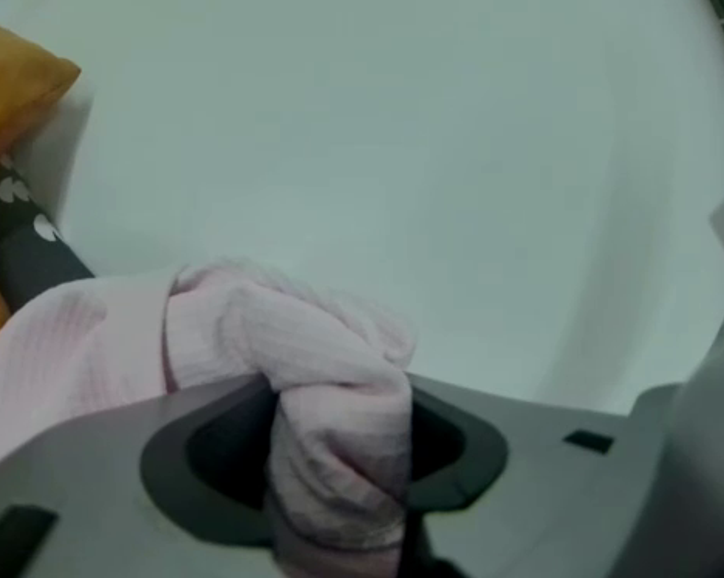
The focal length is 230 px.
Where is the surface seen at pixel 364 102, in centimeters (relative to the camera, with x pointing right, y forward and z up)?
(0.5, 13.8, 13.4)

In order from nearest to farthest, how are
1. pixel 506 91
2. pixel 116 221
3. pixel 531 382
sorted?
pixel 116 221 → pixel 506 91 → pixel 531 382

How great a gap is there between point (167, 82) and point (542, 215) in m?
0.340

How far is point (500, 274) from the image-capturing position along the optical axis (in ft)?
0.573

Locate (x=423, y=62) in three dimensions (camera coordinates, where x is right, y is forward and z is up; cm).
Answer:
(5.7, 13.9, 18.2)

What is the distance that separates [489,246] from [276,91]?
0.200m

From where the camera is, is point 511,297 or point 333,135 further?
point 511,297

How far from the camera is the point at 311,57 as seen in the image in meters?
0.126

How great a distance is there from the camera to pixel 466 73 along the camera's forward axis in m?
0.145

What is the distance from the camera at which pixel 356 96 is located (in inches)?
5.39

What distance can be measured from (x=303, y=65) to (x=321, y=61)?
1.4 cm

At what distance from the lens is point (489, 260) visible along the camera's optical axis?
17.2 cm

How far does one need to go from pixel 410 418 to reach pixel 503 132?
0.215 metres

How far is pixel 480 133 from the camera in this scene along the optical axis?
15.4cm

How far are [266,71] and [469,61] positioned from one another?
0.177 meters

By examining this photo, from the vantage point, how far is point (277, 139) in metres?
0.134

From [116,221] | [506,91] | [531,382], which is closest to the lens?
[116,221]

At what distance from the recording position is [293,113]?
13.2cm

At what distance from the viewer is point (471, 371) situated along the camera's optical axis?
0.194 metres

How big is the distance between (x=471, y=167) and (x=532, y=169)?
0.216ft

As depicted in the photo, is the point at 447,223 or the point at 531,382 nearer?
the point at 447,223

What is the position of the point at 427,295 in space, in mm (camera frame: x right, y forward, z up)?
(47, 168, -5)
